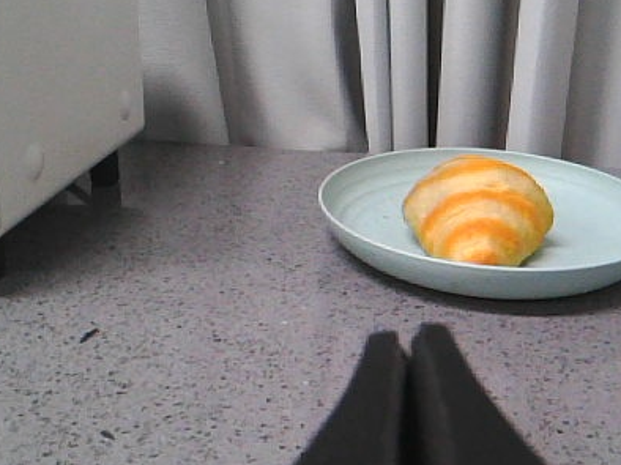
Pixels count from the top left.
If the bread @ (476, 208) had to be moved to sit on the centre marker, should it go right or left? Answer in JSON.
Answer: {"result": "left"}
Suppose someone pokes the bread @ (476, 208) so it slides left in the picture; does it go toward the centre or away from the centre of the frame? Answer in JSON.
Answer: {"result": "toward the centre"}
